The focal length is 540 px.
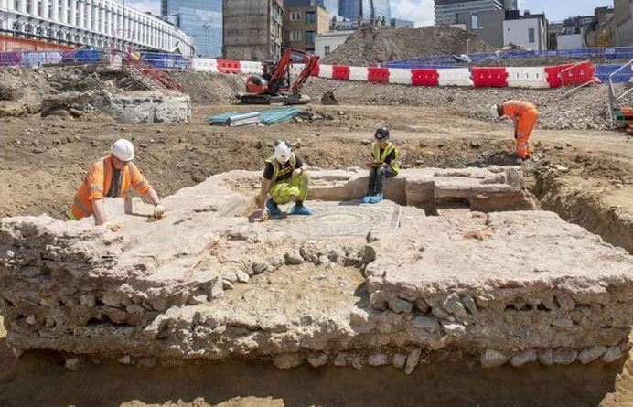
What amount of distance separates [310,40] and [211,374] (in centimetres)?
6631

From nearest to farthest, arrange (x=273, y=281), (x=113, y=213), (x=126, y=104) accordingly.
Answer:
(x=273, y=281) → (x=113, y=213) → (x=126, y=104)

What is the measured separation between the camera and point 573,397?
394cm

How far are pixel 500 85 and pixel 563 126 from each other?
891 cm

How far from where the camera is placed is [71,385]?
433cm

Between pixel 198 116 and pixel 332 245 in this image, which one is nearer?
pixel 332 245

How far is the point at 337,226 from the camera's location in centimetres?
645

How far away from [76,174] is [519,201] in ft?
26.2

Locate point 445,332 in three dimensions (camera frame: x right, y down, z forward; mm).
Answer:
(938, 942, 3932)

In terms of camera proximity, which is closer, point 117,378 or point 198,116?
point 117,378

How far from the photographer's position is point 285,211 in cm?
730

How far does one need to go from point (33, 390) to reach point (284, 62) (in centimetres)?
1957

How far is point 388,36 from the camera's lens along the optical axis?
41.5 meters

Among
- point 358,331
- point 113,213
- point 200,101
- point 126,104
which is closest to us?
point 358,331

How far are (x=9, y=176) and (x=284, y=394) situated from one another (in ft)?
26.3

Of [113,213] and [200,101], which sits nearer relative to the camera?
[113,213]

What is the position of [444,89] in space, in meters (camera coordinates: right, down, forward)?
(6.25, -5.60, 26.38)

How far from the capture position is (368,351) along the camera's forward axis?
4.14m

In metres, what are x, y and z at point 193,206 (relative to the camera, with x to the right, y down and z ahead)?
(-1.46, 0.03, 6.39)

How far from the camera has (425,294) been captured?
13.0 ft

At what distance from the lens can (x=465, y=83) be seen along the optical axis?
86.4 ft

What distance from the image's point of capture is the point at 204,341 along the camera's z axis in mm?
4105

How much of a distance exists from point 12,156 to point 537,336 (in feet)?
33.7
